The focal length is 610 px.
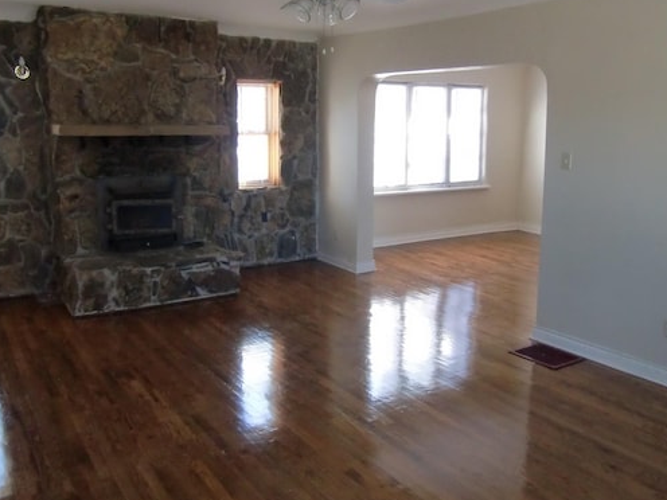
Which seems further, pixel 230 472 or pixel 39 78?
pixel 39 78

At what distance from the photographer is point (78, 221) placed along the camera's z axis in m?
5.37

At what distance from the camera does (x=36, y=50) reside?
5.17m

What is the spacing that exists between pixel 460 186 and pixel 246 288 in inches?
154

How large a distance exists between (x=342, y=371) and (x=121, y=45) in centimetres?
343

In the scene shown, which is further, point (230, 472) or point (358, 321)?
point (358, 321)

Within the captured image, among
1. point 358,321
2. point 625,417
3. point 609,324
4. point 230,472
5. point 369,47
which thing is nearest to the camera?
point 230,472

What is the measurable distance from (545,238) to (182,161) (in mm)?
3395

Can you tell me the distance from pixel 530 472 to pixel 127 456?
1.92m

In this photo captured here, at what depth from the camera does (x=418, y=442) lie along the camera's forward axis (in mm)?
3139

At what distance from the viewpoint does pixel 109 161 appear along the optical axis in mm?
5493

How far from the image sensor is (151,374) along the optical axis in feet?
12.8

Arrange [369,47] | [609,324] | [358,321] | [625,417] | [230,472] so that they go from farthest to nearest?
[369,47] → [358,321] → [609,324] → [625,417] → [230,472]

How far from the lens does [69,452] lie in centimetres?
297

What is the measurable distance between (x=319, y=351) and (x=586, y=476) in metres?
1.96

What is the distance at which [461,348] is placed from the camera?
4.46m

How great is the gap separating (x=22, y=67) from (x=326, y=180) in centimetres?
321

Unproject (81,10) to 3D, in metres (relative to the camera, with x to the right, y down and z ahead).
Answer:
(-2.11, -2.01, 5.03)

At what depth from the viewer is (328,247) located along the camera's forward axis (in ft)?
22.9

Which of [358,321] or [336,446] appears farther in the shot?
[358,321]

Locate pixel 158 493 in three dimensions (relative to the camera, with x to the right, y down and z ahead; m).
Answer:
(-0.77, 1.06, 2.66)

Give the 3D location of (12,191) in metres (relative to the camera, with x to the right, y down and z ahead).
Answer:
(-2.85, -0.52, 5.34)

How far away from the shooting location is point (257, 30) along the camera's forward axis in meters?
6.13
